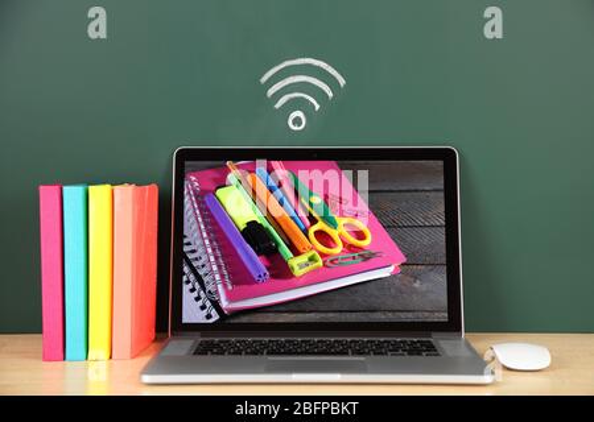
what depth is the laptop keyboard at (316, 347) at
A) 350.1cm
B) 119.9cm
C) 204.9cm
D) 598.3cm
B
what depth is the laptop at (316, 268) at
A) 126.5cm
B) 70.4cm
A
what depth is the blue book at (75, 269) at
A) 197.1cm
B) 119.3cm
B
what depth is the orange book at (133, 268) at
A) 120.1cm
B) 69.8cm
A
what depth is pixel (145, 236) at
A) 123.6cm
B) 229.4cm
A
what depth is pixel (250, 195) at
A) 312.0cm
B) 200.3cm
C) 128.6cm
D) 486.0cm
C
